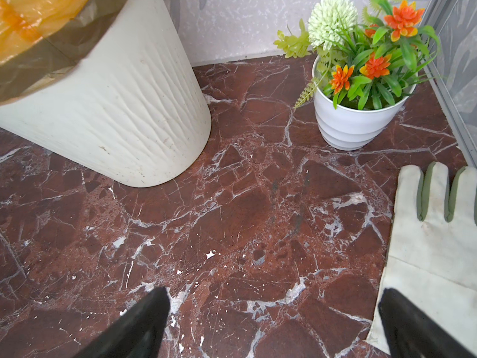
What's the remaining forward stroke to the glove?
12.9 centimetres
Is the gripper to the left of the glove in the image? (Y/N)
Y
